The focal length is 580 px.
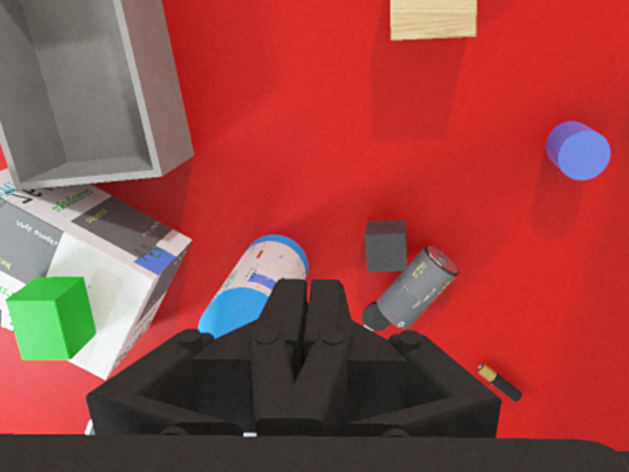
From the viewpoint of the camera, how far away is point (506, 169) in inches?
16.58

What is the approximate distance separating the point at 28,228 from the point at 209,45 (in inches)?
7.04

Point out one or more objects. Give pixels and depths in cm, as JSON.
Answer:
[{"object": "battery", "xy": [417, 287], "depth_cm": 43.0}, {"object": "bin", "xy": [79, 88], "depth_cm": 44.5}, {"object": "bottle", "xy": [253, 283], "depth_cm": 38.3}, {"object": "cube", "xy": [385, 245], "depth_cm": 42.4}, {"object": "block", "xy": [51, 317], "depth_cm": 38.6}, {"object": "key", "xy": [374, 317], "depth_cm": 47.6}]

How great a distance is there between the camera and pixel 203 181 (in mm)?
460

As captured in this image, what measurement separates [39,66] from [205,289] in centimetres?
21.1

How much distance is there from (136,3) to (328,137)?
155 mm

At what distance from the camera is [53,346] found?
1.294ft

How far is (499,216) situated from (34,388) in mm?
451

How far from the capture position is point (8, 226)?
40.9 cm

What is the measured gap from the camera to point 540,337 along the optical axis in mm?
465

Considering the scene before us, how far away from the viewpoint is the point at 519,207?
16.91 inches

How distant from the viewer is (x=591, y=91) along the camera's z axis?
15.47 inches

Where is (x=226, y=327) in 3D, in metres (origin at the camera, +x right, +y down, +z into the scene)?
(-0.052, 0.054, 0.348)

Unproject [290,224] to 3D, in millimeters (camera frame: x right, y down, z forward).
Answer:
(-19, -9, 462)

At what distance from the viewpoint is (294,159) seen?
0.443 m
